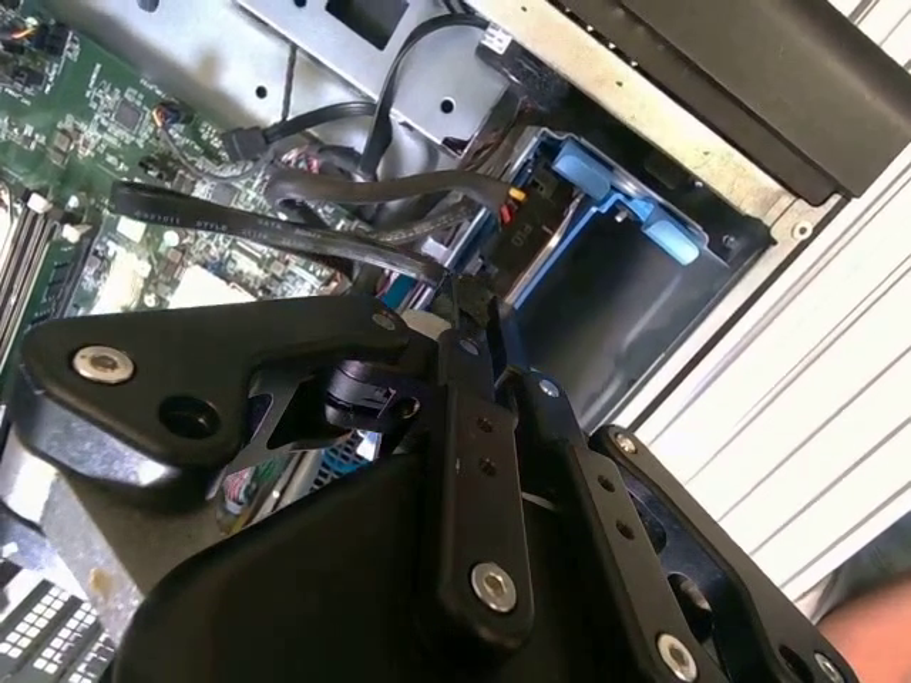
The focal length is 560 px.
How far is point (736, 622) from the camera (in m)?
0.085
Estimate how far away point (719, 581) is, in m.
0.091
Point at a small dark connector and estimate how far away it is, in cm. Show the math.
Pixel: (245, 143)
Edges: (224, 151), (265, 137)
Size in the image = √((265 - 224)² + (151 - 137)²) = 43 px
Real size ≈ 2.0 cm
Distance = focal length · real size / size in the image = 560 · 2.0 / 43 = 26.0 cm
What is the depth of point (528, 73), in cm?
15.9
